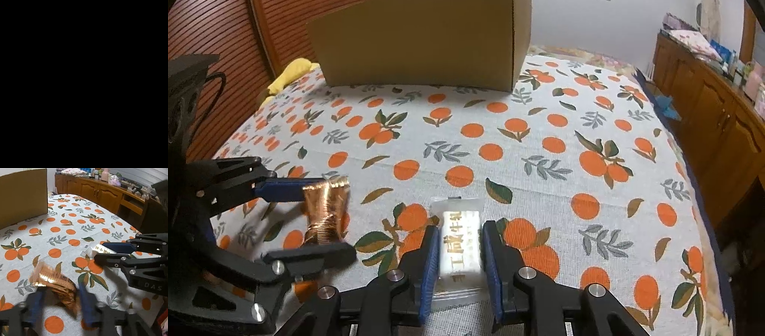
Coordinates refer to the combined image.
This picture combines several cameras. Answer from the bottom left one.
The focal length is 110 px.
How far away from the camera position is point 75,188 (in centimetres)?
154.7

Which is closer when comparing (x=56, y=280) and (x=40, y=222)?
(x=56, y=280)

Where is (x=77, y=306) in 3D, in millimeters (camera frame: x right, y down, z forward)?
(-5, 61, 106)

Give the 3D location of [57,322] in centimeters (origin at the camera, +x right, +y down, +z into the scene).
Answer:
(-2.6, 7.7, 9.2)

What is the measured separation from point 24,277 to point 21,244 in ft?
0.230

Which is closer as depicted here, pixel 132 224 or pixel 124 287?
pixel 124 287

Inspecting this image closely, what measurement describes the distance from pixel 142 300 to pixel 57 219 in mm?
236

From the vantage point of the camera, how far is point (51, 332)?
82mm

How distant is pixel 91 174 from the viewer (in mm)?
1444

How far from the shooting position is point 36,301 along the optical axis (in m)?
0.075

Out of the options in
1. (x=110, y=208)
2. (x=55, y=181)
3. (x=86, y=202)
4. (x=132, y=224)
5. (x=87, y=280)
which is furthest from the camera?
(x=55, y=181)

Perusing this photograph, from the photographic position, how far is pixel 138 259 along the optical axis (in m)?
0.111

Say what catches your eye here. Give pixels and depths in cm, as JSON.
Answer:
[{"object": "copper-foil snack", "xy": [56, 282], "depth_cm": 9.9}, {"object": "cupboards", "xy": [97, 190], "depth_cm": 127.1}]

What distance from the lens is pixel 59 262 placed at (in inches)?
5.88

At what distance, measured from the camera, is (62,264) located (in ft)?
0.486

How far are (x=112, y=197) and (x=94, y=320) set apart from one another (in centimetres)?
137.4

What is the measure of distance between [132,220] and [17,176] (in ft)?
5.154

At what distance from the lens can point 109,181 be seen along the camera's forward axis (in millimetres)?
1169
